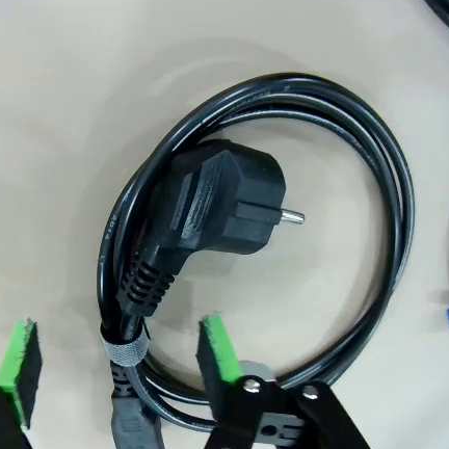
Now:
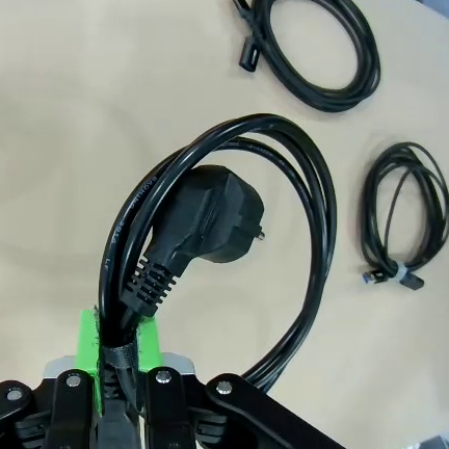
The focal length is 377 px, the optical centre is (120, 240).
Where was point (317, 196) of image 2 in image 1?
moved
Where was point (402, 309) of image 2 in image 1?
out of view
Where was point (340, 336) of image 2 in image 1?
[387, 389]
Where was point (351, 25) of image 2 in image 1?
out of view
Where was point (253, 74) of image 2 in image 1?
out of view
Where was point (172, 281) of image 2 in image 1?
moved
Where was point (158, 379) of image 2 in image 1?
on the gripper
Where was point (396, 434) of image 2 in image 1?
out of view
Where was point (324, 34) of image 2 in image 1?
out of view
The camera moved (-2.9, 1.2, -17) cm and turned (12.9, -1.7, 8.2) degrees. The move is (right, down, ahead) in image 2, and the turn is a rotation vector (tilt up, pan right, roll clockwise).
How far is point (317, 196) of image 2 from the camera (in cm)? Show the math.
In image 1: it moved, so can't triangulate
Depth ≈ 16.3 cm
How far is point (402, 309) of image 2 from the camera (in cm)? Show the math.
In image 1: out of view, so can't triangulate
Depth ≈ 33.1 cm
